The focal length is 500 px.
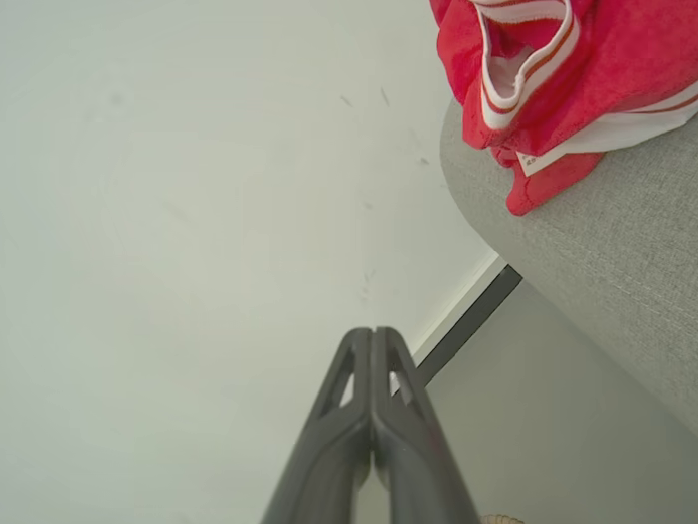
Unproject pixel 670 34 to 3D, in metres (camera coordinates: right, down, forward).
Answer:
(0.121, -0.086, 0.183)

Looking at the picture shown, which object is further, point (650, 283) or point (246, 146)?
point (246, 146)

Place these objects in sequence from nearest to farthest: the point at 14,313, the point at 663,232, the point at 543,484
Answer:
1. the point at 663,232
2. the point at 543,484
3. the point at 14,313

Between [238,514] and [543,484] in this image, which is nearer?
[543,484]

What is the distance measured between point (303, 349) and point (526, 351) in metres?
0.34

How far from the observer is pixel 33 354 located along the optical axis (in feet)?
2.31

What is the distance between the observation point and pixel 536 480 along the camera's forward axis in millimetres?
562

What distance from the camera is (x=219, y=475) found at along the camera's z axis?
0.84 meters

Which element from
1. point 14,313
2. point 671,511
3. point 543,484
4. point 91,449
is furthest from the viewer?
point 91,449

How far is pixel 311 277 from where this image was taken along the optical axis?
2.317ft

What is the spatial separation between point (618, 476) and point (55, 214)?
730 millimetres

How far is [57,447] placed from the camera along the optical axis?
774 millimetres

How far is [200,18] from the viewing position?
568 millimetres

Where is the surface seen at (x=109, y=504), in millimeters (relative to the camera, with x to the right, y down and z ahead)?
(-424, 426, 836)

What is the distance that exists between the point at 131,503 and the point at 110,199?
0.55 m

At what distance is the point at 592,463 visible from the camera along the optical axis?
20.28 inches

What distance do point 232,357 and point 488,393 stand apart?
1.296ft

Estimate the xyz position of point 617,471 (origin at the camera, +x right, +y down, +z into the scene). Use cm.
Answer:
(29.6, 22.9, 48.5)

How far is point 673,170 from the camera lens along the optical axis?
213 millimetres

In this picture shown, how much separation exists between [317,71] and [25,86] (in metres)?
0.32

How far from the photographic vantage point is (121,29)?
0.56 m

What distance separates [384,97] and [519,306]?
0.37 meters

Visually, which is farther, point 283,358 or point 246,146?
point 283,358
